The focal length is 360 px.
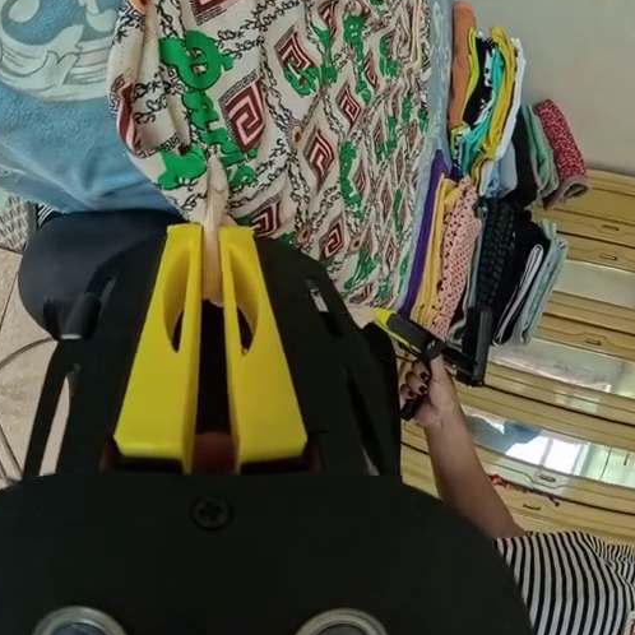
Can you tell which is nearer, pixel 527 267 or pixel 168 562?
pixel 168 562

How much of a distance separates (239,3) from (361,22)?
240 millimetres

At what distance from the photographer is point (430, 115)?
0.684 m

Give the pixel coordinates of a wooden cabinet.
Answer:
(615, 333)

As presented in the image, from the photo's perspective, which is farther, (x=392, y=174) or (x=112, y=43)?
(x=392, y=174)

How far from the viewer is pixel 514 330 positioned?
109.4cm

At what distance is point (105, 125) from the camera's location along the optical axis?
0.443 feet

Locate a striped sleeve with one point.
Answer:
[589,626]

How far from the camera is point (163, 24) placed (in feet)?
0.404

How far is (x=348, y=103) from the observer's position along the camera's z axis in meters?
0.328

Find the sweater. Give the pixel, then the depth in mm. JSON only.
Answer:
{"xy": [283, 40], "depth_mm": 218}

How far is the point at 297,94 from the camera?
0.240 metres

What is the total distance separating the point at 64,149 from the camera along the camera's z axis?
0.139 m

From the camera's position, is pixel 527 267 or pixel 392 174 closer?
pixel 392 174

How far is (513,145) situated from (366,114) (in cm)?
113.7

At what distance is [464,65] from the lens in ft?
2.689

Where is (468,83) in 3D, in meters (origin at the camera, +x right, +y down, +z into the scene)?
(0.455, -0.589, 0.823)

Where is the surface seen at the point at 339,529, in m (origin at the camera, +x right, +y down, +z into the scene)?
(0.006, 0.035, 0.056)

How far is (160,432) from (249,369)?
24 mm

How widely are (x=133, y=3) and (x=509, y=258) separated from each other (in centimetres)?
124.5
